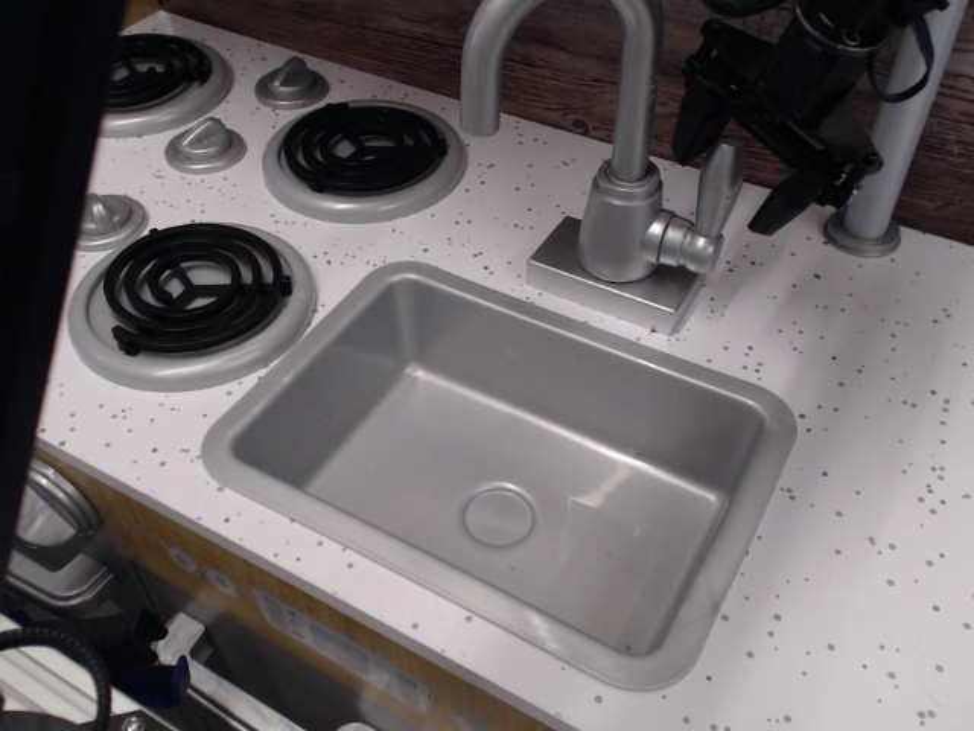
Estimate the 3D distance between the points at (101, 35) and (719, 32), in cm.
34.8
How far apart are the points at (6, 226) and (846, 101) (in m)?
0.376
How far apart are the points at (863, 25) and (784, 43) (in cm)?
3.7
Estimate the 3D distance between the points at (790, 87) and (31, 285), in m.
0.340
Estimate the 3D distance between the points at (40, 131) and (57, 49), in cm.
1.2
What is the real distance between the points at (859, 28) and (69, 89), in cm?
31.8
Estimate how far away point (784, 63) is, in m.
0.392
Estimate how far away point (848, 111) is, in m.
0.412
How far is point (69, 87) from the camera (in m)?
0.131
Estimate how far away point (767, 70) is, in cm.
40.1
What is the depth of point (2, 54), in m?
0.123
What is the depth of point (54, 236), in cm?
14.2
